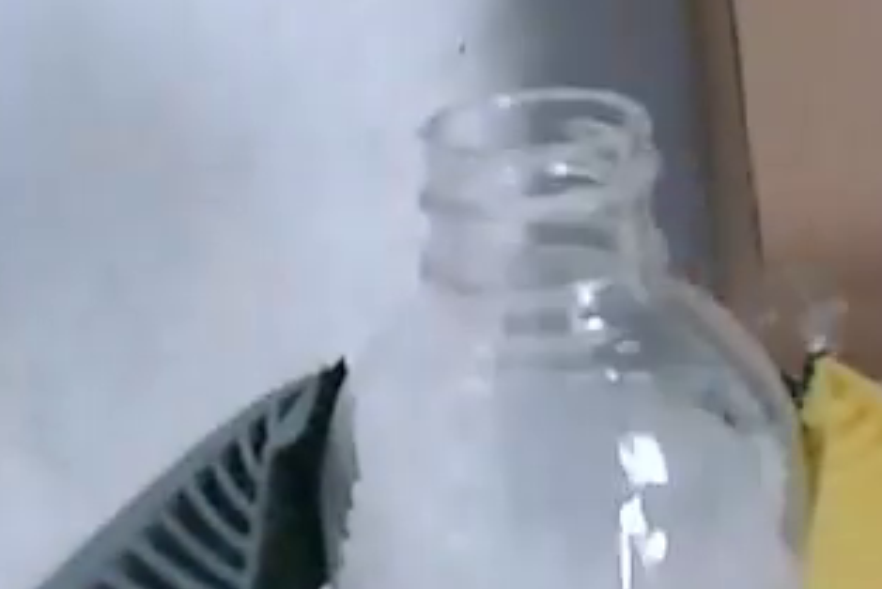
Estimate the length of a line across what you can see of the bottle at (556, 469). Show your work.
Physical span: about 3.8 cm
Edge pixels: (339, 469), (787, 469)
Span in the image = 787 - 339 = 448 px
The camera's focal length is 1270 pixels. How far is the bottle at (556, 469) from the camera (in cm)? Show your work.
Depth = focal length * physical span / span in the image = 1270 * 3.8 / 448 = 10.8 cm
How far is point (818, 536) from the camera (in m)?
0.10
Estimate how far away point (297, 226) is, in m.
0.22
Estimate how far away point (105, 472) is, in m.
0.22
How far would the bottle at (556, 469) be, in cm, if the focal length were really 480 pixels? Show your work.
Depth = focal length * physical span / span in the image = 480 * 3.8 / 448 = 4.1 cm
